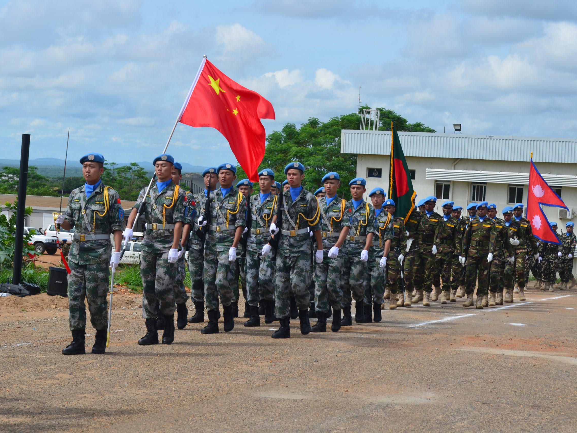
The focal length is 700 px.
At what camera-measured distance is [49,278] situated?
13.1 metres

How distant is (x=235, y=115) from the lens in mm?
10289

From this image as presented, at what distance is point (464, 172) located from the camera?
4002 cm

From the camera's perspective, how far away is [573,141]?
3929 cm

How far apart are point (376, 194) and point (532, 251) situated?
7585 mm

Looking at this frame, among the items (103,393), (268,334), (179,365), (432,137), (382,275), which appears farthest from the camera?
(432,137)

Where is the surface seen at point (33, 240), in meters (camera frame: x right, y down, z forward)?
(-15.89, 1.47, 43.63)

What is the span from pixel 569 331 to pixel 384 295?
4.68 m

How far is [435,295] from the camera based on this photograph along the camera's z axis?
615 inches

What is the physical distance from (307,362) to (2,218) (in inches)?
419

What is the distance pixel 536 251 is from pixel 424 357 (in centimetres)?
1063

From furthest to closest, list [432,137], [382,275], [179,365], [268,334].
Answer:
[432,137] > [382,275] > [268,334] > [179,365]

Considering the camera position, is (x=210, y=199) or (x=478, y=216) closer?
(x=210, y=199)

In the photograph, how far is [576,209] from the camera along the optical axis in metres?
38.4

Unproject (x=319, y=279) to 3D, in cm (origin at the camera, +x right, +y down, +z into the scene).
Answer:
(42, 87, 949)

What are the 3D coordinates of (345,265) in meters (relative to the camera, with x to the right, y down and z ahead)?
(0.85, 0.73, 10.37)

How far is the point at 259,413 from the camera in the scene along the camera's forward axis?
540cm

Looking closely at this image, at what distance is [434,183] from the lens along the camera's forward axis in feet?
137

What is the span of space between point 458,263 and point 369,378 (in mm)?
9350

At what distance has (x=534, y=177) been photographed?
2017 centimetres

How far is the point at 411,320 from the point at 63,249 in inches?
493

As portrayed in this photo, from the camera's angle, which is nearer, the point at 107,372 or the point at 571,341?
the point at 107,372

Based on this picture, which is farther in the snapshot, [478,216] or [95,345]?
[478,216]
